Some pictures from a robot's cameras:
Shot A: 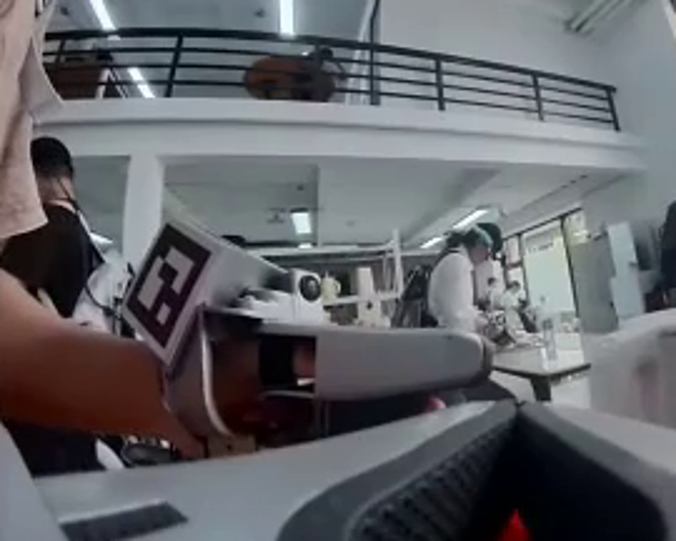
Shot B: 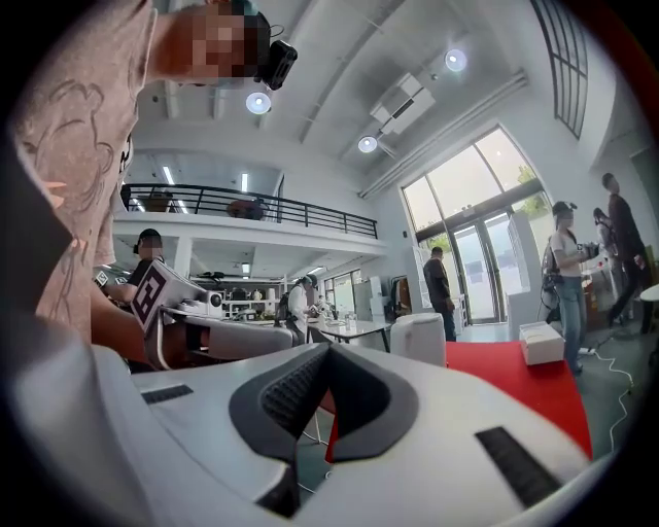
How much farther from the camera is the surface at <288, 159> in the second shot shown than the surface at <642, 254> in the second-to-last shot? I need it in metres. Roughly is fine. 0.7 metres.
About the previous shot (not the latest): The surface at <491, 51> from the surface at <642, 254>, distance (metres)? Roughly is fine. 2.8 metres.
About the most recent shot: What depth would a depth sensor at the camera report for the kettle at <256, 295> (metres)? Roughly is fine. 2.7 metres.
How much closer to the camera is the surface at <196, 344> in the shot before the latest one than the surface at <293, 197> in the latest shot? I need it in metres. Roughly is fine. 3.5 metres.
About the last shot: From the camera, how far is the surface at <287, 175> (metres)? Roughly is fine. 3.7 metres.
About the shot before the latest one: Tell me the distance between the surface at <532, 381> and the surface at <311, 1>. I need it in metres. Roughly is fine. 4.6 metres.
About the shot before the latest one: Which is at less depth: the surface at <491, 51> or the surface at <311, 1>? The surface at <491, 51>.
